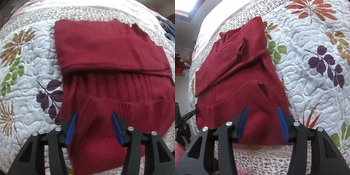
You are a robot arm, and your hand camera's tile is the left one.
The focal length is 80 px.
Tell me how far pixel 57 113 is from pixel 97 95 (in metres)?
0.076

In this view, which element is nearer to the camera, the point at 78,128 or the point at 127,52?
the point at 78,128

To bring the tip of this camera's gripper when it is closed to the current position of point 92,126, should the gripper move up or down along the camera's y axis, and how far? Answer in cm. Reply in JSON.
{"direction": "down", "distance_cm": 2.5}

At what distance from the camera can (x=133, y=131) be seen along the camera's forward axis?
6.3cm

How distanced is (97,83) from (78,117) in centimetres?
6.9

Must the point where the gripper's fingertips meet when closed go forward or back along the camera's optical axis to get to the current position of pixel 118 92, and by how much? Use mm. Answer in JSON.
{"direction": "forward", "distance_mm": 29}

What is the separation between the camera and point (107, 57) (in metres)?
0.159

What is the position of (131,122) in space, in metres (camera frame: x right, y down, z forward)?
(0.089, 0.072, 0.143)

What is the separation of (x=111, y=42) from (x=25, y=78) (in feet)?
0.703

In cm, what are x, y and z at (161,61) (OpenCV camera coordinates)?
(30.1, -11.6, 22.5)

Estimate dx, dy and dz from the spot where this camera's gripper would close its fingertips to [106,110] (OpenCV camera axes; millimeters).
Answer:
(22, -2, 10)

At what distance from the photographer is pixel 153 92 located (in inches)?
7.13

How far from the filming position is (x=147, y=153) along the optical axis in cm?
4.2

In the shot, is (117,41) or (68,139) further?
(117,41)

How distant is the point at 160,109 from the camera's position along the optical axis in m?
0.146

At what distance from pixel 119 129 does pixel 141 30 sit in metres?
0.387

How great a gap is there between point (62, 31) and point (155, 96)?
30.2 centimetres

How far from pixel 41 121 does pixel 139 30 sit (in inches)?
17.64

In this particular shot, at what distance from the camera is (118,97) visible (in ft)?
0.507

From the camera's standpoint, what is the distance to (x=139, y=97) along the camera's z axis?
16.4 cm

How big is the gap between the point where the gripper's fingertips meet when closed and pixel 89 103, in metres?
0.017

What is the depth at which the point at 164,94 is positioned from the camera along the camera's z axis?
7.67 inches

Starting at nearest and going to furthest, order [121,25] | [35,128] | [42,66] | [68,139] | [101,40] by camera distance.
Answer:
1. [68,139]
2. [35,128]
3. [42,66]
4. [101,40]
5. [121,25]

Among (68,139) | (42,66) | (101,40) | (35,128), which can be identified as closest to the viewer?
(68,139)

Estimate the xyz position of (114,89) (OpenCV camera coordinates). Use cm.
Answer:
(5.2, 0.5, 15.7)

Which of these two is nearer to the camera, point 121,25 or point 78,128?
point 78,128

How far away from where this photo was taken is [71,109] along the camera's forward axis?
0.410ft
